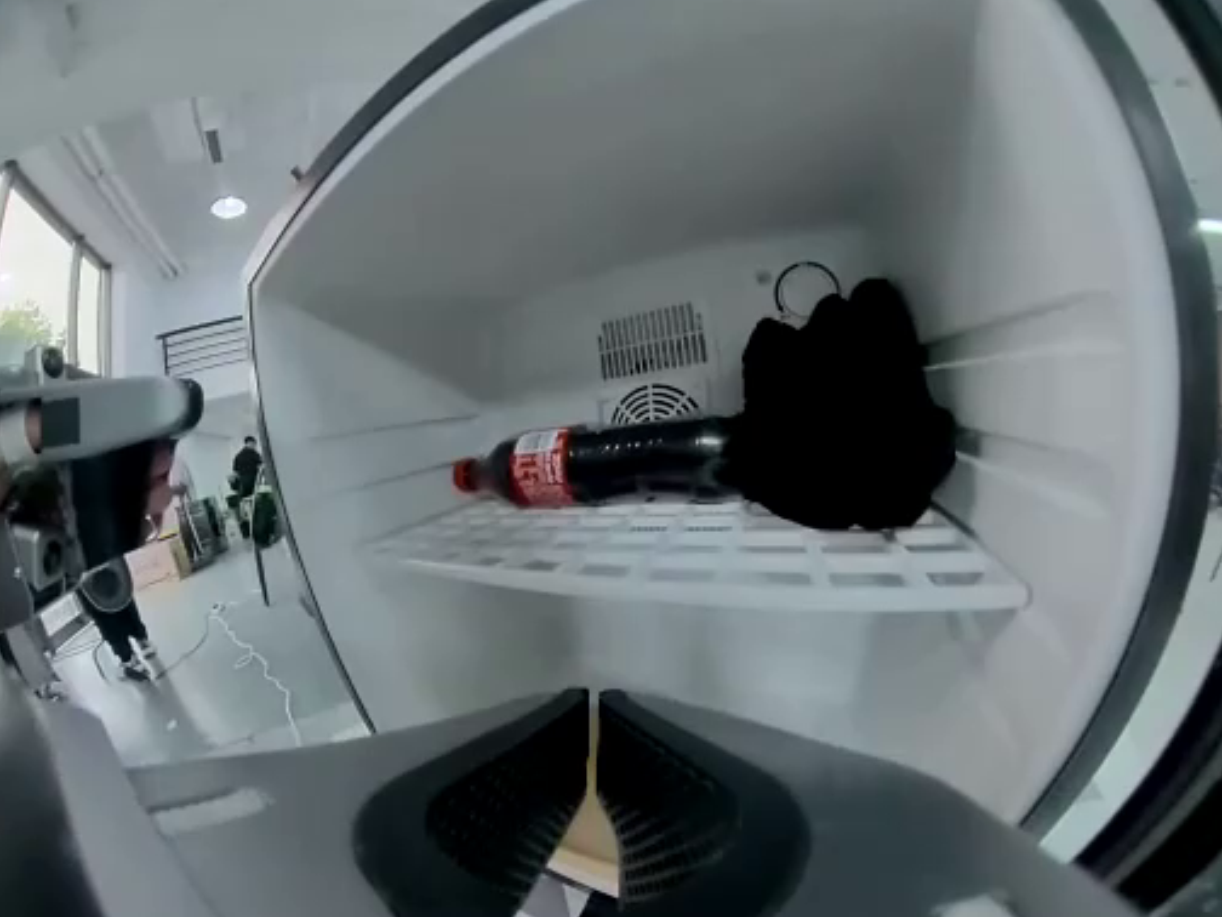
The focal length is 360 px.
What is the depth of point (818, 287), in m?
0.206
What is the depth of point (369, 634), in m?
0.246
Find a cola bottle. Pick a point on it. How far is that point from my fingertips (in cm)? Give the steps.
Where the fingertips would meet: at (579, 681), depth ≈ 10.7 cm
Cola bottle: at (595, 462), depth ≈ 24.3 cm
Forward = object depth - fingertip depth = 24.3 - 10.7 = 13.6 cm
Right of the fingertips ≈ 0.2 cm
Down from the fingertips ≈ -8.5 cm
Straight-line distance = √(forward² + right² + down²) = √(13.6² + 0.2² + (-8.5)²) = 16.0 cm
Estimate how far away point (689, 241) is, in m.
0.224
